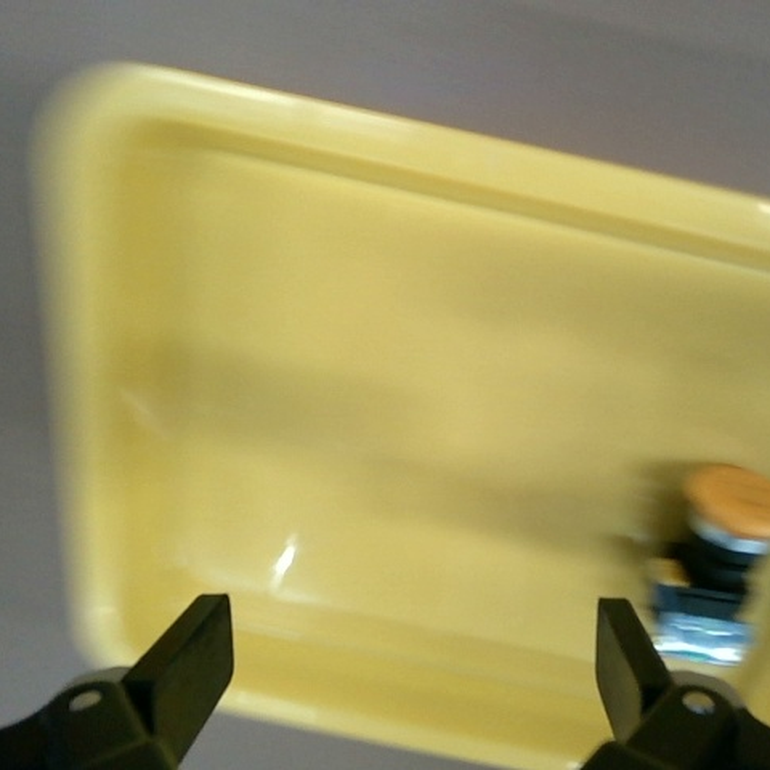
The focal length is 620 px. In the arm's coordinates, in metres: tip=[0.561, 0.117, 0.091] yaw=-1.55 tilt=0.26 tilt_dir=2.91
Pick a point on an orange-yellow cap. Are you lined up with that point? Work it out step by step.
Orange-yellow cap: at (743, 501)
Where the gripper would land: (448, 451)
Offset right in the picture ≈ 0.111 m
Offset up in the picture ≈ -0.008 m
Picture right, in the arm's axes = (cos(yaw), sin(yaw)) = (cos(-1.55), sin(-1.55)) = (0.021, -1.000)
Picture up, in the arm's axes = (-sin(yaw), cos(yaw)) = (1.000, 0.021)
Move = offset right × picture right + offset up × picture up = 0.111 × (0.021, -1.000) + (-0.008) × (1.000, 0.021) = (-0.006, -0.111) m
Goal = tip + move = (0.561, 0.117) + (-0.006, -0.111) = (0.555, 0.006) m
Length of the move = √((-0.006)² + (-0.111)²) = 0.111 m
Lined up (within 0.02 m)? 0.111 ≥ 0.02, so no
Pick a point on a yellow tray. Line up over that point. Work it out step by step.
Yellow tray: at (427, 162)
Where the gripper would land: (448, 451)
Offset right in the picture ≈ -0.003 m
Offset up in the picture ≈ 0.110 m
Picture right, in the arm's axes = (cos(yaw), sin(yaw)) = (cos(-1.55), sin(-1.55)) = (0.021, -1.000)
Picture up, in the arm's axes = (-sin(yaw), cos(yaw)) = (1.000, 0.021)
Move = offset right × picture right + offset up × picture up = -0.003 × (0.021, -1.000) + 0.110 × (1.000, 0.021) = (0.110, 0.005) m
Goal = tip + move = (0.561, 0.117) + (0.110, 0.005) = (0.671, 0.122) m
Length of the move = √(0.110² + 0.005²) = 0.110 m
Lined up before moving (within 0.02 m)? 0.110 ≥ 0.02, so no
